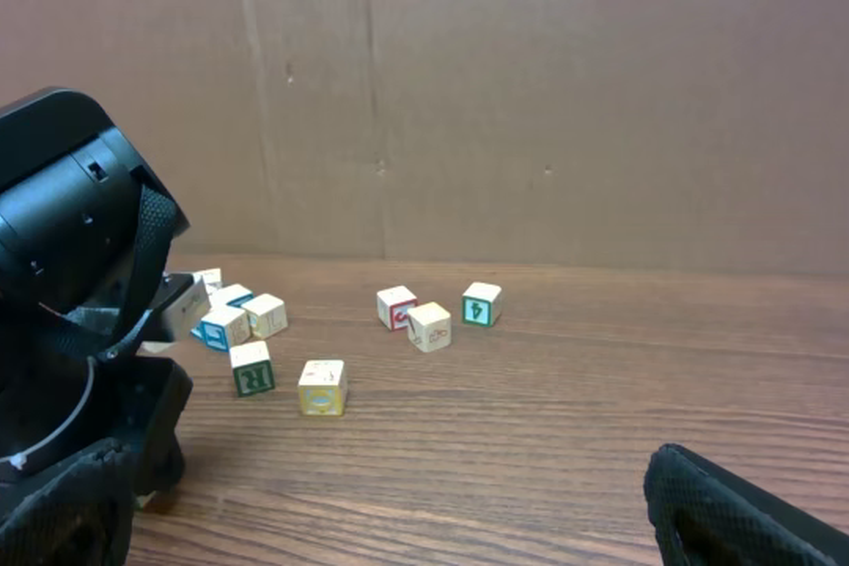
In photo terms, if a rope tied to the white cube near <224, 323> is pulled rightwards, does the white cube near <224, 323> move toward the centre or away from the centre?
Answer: toward the centre
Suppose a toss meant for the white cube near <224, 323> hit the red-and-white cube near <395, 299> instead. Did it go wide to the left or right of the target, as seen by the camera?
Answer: right
